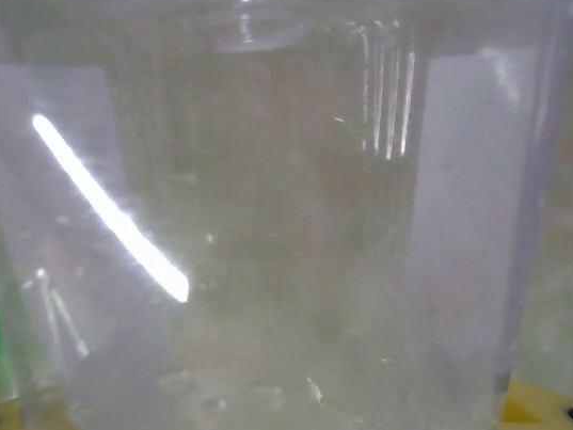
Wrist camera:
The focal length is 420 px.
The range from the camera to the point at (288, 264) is 9.3 inches.
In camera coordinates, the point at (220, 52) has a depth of 9.5 inches.
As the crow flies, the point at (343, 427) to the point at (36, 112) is 9.9 inches.
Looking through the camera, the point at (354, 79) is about 9.8 inches away.
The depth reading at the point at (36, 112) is 9.3 inches.
